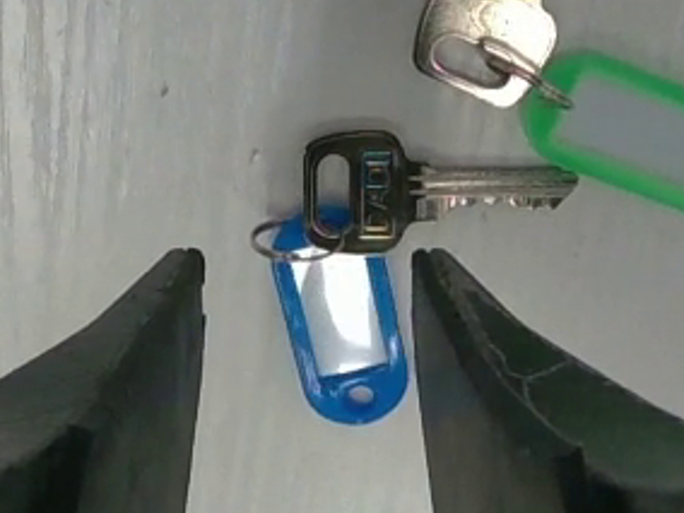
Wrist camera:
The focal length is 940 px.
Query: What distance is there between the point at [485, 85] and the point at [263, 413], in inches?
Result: ~3 in.
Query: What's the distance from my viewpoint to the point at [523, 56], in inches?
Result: ~7 in.
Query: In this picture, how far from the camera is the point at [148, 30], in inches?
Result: ~7 in.
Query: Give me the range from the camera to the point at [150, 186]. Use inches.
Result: ~7 in.
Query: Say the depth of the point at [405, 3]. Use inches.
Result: ~7 in.
